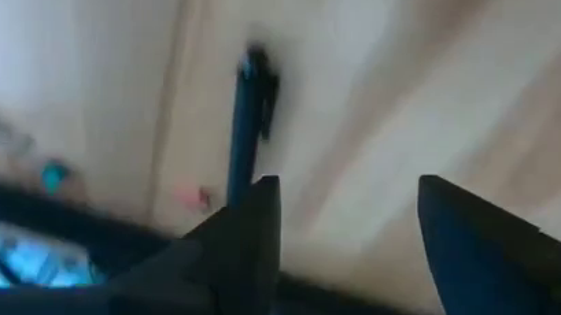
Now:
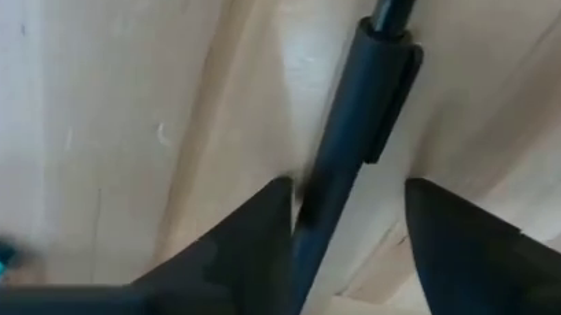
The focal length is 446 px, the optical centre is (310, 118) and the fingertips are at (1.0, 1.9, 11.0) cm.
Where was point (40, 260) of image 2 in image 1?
[81, 176]
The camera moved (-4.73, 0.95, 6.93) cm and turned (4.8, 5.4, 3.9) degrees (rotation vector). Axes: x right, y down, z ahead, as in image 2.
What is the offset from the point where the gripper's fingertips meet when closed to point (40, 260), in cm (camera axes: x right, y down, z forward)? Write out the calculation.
In image 1: (81, 176)
Lens distortion: small, but the parallax is too slight for a reliable depth
Depth by eye ~ 12.5 cm
Right of the camera ~ -7.7 cm
Down from the camera ~ 4.1 cm
From the fingertips = (right, down, depth) - fingertips = (-7.7, 4.1, 12.5) - (1.0, 1.9, 11.0) = (-8.7, 2.2, 1.5) cm
Between the fingers? no
